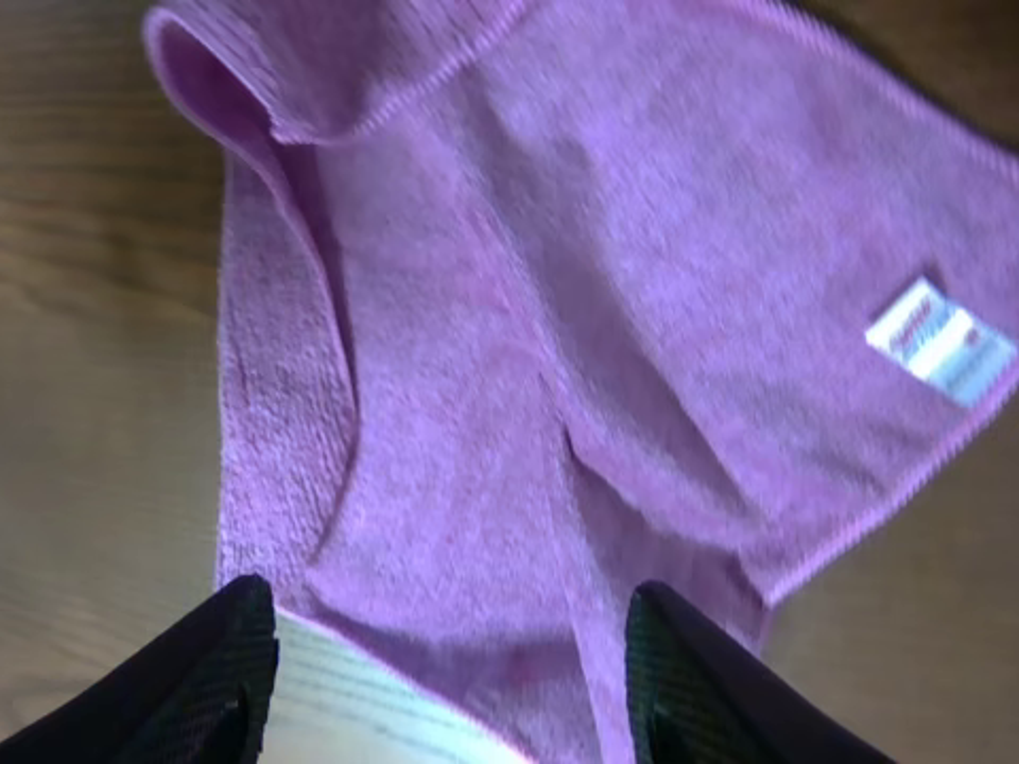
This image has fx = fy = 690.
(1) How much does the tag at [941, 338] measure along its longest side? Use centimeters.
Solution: 3.4 centimetres.
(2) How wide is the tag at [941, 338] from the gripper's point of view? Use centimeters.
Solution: 2.2 centimetres.
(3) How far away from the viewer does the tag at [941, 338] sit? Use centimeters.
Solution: 19.2 centimetres.
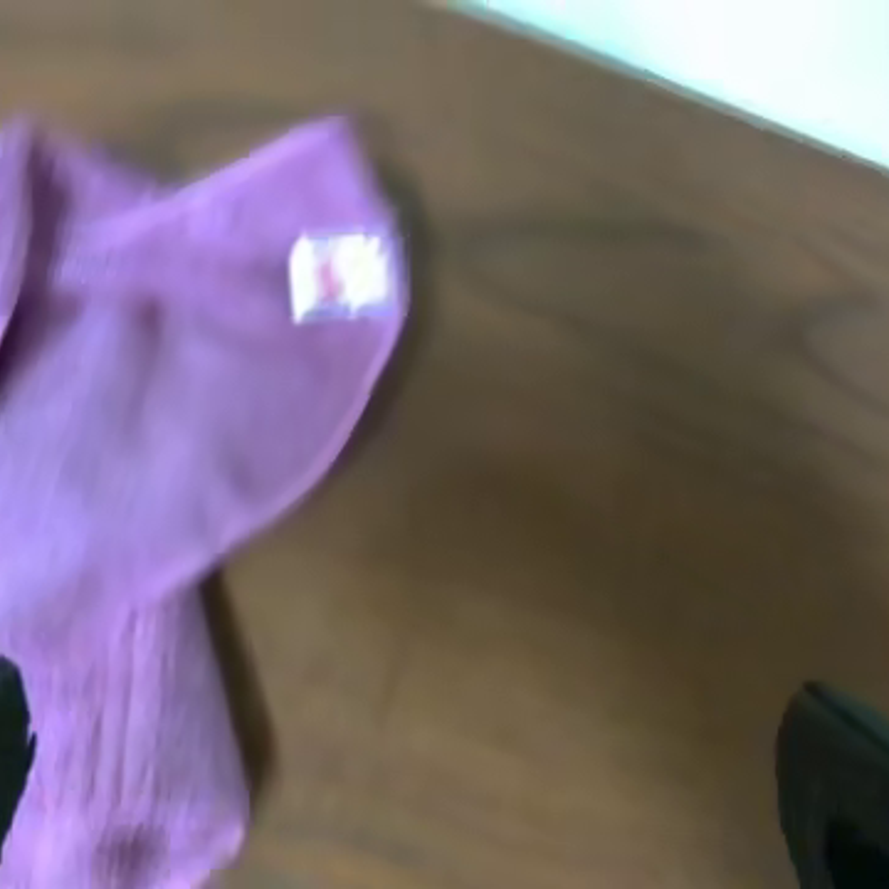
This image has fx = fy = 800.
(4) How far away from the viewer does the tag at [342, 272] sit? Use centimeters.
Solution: 26.8 centimetres.
